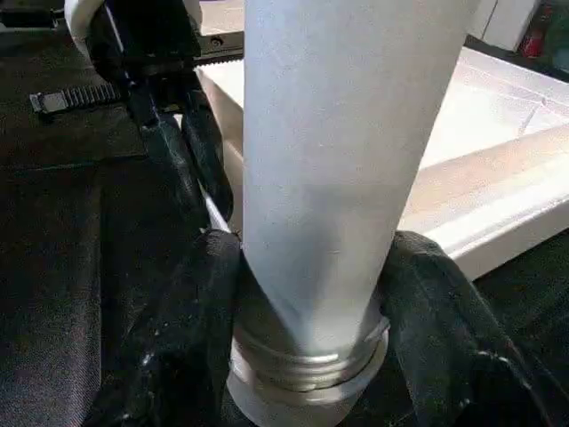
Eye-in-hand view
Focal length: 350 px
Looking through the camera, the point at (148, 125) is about 0.17 m away.
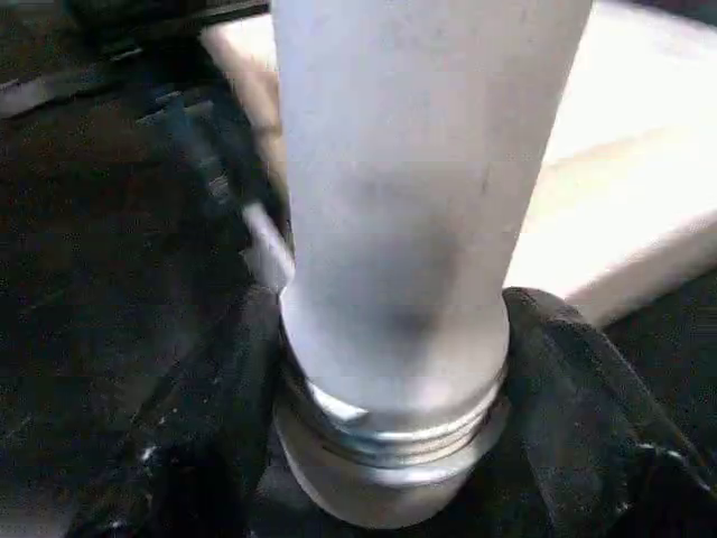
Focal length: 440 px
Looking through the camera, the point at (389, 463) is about 0.09 m away.
